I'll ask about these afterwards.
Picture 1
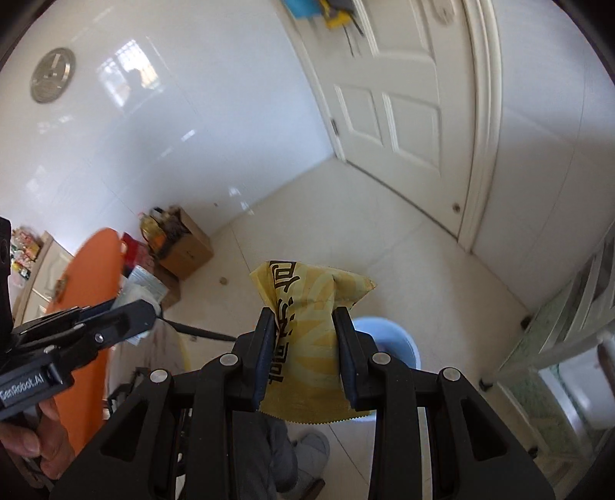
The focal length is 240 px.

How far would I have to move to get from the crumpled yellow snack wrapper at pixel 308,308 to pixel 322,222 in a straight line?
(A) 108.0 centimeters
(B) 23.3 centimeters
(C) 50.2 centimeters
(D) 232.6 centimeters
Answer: A
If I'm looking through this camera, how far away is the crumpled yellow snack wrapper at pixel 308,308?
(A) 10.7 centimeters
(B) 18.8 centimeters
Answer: A
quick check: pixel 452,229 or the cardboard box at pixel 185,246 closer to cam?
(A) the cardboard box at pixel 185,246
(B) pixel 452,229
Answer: B
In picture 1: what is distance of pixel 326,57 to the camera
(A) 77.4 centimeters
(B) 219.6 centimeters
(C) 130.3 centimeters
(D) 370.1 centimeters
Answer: A
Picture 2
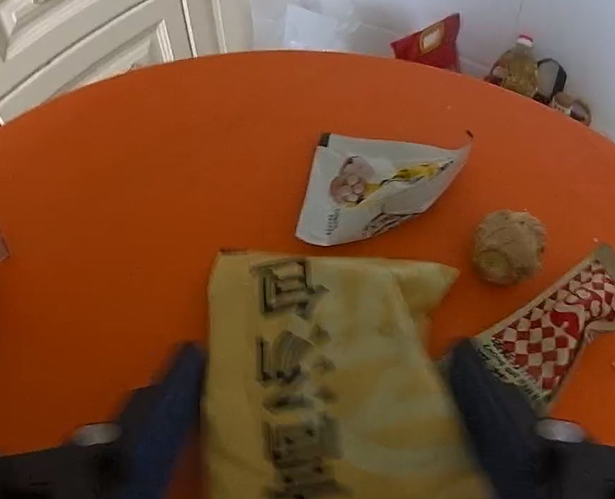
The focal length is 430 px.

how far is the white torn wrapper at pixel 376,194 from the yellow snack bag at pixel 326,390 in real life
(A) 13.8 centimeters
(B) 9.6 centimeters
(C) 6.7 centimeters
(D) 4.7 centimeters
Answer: C
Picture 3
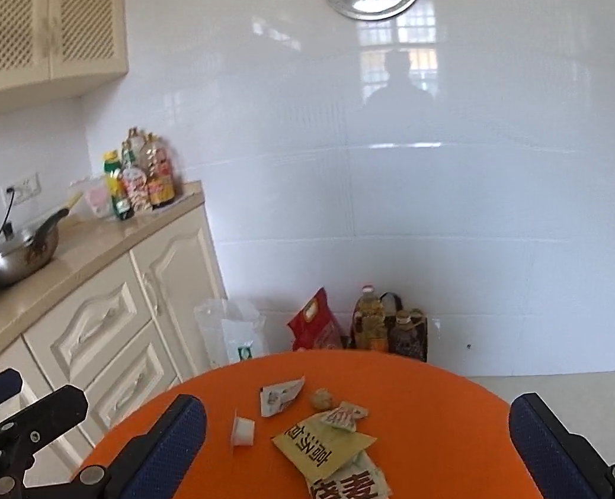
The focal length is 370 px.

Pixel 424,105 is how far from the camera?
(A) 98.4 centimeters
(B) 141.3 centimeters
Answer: A
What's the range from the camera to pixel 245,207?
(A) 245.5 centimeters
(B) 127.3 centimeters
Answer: B
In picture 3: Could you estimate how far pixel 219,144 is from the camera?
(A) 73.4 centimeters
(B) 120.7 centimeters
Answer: B
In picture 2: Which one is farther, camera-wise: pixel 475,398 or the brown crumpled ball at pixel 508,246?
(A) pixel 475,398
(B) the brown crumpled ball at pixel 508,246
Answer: B
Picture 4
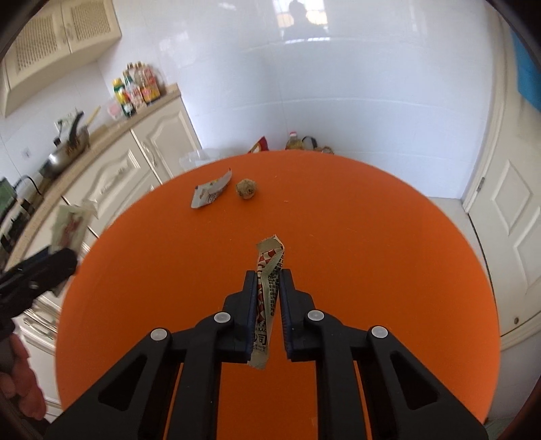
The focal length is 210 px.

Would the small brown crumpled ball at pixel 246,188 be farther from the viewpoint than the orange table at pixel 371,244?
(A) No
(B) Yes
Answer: B
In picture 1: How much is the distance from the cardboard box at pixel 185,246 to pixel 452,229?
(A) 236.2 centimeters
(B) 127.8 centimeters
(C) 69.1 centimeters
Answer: B
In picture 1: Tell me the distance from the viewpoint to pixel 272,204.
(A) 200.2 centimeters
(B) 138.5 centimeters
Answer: B
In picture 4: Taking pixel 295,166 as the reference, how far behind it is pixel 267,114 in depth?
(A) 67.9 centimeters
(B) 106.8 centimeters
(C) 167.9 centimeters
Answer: A
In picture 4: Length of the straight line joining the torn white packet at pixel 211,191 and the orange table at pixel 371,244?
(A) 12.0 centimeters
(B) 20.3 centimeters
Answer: B
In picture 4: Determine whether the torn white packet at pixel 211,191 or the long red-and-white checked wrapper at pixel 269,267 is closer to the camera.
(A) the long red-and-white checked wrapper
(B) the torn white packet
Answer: A
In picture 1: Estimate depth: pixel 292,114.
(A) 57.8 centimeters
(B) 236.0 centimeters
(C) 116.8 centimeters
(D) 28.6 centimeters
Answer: C
